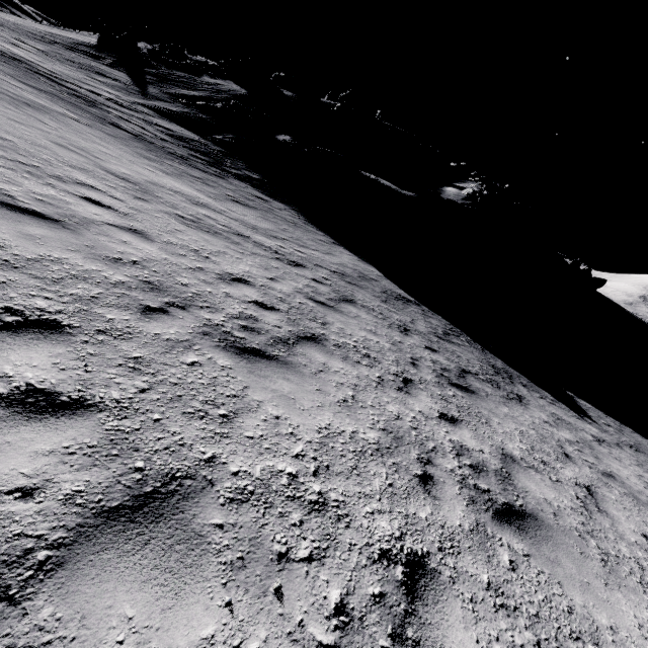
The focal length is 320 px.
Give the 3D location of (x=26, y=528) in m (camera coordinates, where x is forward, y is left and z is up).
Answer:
(1.78, 1.64, -1.12)

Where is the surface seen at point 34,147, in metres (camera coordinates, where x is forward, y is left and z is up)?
(7.70, 6.87, 4.20)

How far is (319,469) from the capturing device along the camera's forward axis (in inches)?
130

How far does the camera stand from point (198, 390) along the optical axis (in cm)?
343

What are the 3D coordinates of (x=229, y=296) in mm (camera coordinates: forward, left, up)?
(5961, 1742, 512)

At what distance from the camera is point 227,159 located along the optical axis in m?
20.4

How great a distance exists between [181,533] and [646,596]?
19.4 ft

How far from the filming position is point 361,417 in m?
4.58

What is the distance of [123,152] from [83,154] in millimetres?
3228

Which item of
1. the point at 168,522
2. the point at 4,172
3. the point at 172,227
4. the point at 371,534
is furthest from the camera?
the point at 172,227

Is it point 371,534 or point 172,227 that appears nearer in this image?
point 371,534

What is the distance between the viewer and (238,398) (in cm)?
363

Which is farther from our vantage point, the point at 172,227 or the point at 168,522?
the point at 172,227

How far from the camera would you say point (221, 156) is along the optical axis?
20344 mm

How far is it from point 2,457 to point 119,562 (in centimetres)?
100

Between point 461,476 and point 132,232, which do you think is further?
point 132,232

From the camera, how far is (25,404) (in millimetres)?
2381

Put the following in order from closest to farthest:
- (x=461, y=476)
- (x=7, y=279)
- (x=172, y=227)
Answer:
(x=7, y=279) < (x=461, y=476) < (x=172, y=227)

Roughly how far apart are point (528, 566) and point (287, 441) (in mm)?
3010

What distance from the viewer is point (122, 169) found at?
398 inches

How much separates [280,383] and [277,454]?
4.05 ft

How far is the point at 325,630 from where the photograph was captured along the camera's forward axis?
6.79ft

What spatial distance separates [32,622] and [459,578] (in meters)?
3.12
